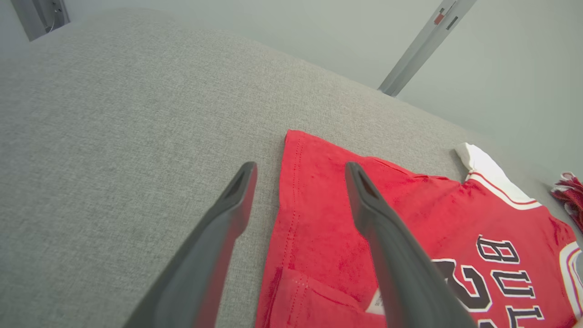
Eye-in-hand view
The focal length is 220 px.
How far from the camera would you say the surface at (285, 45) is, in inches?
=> 25.2 in
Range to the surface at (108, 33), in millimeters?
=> 257 mm
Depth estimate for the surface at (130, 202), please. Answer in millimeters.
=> 150 mm
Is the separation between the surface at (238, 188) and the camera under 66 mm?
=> no
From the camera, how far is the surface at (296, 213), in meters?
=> 0.175 m
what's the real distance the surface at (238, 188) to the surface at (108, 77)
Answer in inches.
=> 8.6 in
